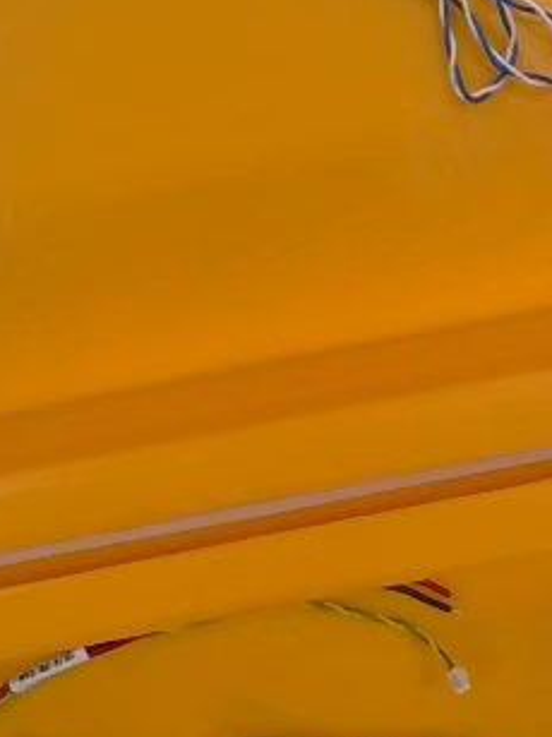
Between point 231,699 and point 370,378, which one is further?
point 231,699

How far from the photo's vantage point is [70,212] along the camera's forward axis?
0.759 feet

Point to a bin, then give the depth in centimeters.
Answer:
(310, 512), 18.0 centimeters

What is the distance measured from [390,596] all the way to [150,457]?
0.325 feet

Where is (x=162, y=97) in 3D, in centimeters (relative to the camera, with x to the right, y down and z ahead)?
(-2.7, -6.2, 22.9)

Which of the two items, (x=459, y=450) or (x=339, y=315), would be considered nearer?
(x=459, y=450)

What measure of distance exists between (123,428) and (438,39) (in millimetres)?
116

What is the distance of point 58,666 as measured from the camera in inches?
9.54

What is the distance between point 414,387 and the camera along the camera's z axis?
18.1 cm

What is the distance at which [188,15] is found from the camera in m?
0.228

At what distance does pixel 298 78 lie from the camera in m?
0.230

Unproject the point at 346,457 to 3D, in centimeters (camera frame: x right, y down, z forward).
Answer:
(1.3, 1.7, 17.5)

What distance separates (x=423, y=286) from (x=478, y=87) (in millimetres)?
47

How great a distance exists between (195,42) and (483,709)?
185mm

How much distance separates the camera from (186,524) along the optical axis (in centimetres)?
17.8

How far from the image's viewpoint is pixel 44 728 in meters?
0.247

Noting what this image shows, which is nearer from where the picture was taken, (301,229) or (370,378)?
(370,378)

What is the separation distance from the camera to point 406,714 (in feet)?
0.818
